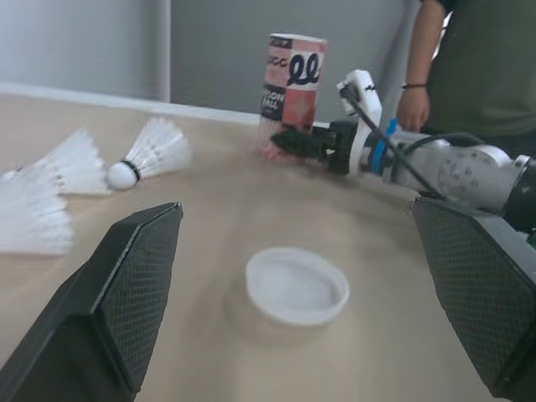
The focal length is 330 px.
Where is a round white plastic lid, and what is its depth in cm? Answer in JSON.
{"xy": [295, 286], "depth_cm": 22.2}
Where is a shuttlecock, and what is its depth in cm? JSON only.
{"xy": [161, 151], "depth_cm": 32.2}
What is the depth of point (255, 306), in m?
0.20
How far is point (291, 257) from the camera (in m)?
0.25
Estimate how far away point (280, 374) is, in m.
0.17
